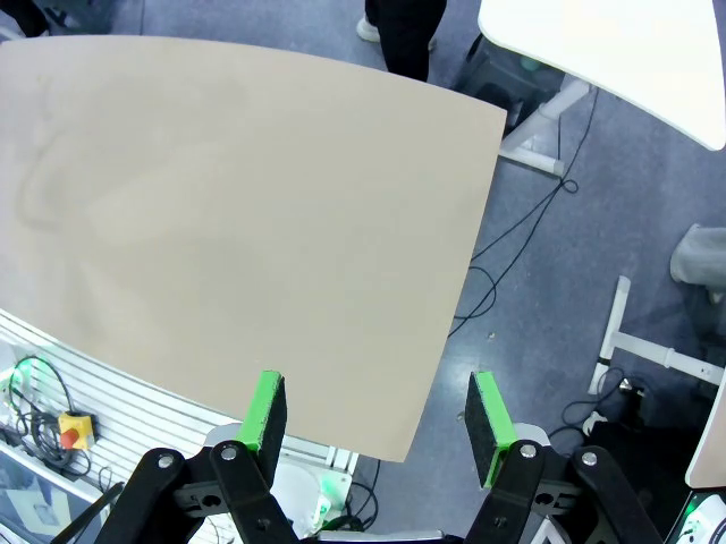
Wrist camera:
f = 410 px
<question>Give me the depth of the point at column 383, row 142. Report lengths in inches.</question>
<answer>23.9</answer>
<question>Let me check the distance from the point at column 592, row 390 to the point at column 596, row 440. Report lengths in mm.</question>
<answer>220</answer>
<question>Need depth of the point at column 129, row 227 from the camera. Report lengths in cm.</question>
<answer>61.5</answer>
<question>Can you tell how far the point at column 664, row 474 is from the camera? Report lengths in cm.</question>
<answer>93.3</answer>
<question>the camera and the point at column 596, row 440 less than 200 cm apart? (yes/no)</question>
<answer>Yes.</answer>
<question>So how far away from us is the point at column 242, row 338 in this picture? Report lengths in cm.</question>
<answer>62.2</answer>
